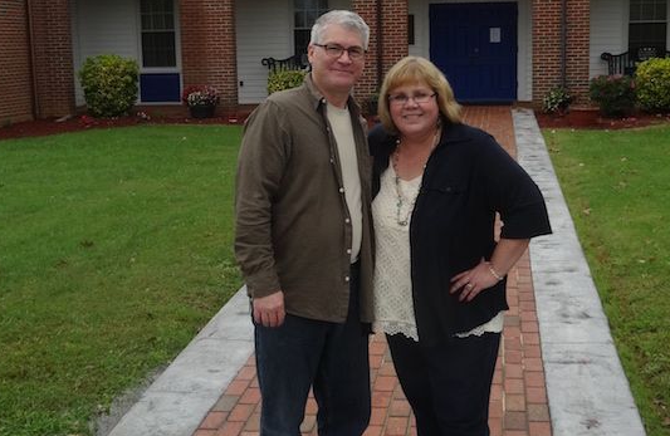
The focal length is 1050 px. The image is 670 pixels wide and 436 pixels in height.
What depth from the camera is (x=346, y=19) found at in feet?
11.0

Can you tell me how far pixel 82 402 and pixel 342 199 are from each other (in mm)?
2385

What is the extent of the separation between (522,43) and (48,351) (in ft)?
52.8

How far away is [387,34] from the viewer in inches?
761

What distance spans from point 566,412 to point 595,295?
213cm

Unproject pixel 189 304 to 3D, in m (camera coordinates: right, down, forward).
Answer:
(-0.96, 0.57, 6.97)

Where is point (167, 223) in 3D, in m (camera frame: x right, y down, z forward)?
(-1.50, 0.05, 9.50)

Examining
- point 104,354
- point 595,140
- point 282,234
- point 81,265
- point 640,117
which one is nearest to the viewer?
point 282,234

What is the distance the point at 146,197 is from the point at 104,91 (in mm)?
9146

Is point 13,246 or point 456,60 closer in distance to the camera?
point 13,246

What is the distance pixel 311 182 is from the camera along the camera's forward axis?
3.37 m

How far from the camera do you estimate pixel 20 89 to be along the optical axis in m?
19.5

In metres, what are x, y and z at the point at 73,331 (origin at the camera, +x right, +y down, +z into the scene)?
(-1.56, 0.68, 6.31)

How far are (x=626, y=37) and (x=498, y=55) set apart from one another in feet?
8.07

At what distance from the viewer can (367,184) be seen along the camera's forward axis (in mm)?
3483

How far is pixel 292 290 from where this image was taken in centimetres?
341

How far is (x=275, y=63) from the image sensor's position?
70.2 ft

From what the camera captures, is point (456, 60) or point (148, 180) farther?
point (456, 60)

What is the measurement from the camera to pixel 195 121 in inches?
764

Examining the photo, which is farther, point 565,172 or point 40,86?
point 40,86

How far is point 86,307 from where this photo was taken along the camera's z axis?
22.4 ft

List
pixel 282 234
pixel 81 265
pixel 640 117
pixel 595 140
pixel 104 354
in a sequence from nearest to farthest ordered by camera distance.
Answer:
pixel 282 234
pixel 104 354
pixel 81 265
pixel 595 140
pixel 640 117

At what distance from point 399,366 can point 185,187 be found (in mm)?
8128
